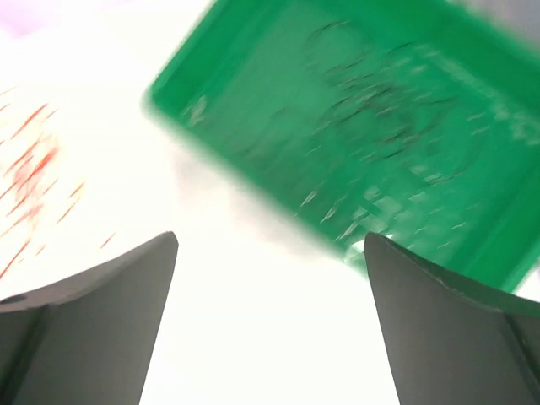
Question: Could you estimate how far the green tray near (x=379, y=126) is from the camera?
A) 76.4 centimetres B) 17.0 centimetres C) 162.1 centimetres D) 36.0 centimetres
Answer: D) 36.0 centimetres

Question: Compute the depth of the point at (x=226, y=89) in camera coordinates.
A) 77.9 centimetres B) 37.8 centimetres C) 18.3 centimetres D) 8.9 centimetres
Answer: B) 37.8 centimetres

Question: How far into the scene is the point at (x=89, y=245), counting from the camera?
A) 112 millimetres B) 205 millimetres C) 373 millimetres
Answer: C) 373 millimetres

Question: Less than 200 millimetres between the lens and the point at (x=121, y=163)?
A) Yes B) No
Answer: B) No

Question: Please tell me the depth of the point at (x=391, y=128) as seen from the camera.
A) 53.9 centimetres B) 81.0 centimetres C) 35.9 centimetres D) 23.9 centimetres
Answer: C) 35.9 centimetres

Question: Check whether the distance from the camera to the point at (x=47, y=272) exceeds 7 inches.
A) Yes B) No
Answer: A) Yes

